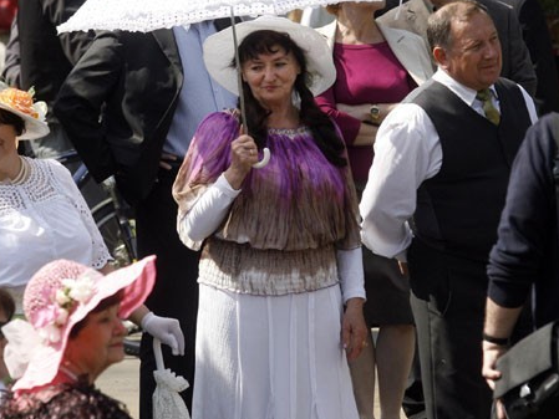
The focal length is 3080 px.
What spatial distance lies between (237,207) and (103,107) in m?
2.50

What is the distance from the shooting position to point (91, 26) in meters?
10.6

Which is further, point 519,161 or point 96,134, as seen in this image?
point 96,134

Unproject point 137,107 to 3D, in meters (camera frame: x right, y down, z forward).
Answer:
(-0.58, -0.42, 12.67)

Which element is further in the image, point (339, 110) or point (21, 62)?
point (21, 62)

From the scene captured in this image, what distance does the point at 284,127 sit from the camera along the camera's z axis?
432 inches

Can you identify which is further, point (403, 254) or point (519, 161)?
point (403, 254)

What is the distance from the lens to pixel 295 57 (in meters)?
11.0

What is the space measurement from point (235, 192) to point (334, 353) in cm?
75

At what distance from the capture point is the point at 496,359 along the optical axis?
8.94 metres

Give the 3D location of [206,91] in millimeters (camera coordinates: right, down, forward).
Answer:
(-306, -492, 12804)

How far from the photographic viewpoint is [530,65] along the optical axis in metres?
14.2

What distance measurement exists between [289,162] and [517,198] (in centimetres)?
230

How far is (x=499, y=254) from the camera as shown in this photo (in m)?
8.70

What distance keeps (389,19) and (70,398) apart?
6.91 metres

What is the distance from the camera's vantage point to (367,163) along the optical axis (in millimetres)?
13480

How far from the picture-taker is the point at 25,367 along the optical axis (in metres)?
7.90

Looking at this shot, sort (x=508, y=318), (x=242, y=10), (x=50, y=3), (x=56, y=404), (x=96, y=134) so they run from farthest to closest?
(x=50, y=3)
(x=96, y=134)
(x=242, y=10)
(x=508, y=318)
(x=56, y=404)

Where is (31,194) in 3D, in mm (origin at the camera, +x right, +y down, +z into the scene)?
(-882, -53, 10945)

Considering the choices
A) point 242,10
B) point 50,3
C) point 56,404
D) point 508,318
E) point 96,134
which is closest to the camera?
point 56,404

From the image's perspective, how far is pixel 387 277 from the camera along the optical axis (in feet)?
44.6

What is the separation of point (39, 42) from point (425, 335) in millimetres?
6015

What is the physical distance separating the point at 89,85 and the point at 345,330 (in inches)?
94.4
